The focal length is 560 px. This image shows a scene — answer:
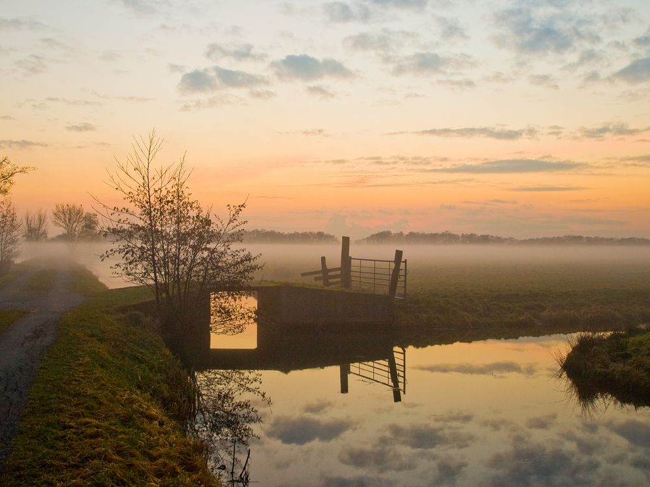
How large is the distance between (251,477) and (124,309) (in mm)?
14918

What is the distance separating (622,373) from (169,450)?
13720 millimetres

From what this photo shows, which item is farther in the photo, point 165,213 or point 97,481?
point 165,213

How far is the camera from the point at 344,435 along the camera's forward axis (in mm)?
12984

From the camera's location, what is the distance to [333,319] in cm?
2717

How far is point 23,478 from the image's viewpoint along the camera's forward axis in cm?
710

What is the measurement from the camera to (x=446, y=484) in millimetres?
10234

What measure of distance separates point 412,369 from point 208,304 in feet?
31.8

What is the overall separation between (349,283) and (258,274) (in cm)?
2382

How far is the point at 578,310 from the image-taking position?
3075 cm

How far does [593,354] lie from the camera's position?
1859 cm

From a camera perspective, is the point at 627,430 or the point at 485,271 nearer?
the point at 627,430

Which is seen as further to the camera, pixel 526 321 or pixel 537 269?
pixel 537 269

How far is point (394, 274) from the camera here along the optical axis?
1088 inches

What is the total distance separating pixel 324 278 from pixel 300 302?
5771 millimetres

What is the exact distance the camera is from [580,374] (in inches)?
719

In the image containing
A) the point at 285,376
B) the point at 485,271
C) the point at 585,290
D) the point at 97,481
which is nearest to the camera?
the point at 97,481

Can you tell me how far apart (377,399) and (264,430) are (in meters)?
4.37

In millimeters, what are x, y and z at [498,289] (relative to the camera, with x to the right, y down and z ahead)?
(11074, 2960, 35562)

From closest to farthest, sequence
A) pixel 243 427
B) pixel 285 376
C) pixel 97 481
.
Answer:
pixel 97 481 < pixel 243 427 < pixel 285 376

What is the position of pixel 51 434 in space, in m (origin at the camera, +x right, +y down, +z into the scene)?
(-4.19, 2.92, 8.53)

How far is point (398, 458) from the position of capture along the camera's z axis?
1149 cm

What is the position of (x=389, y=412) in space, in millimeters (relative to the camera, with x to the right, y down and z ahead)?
(1717, 4542, 14977)
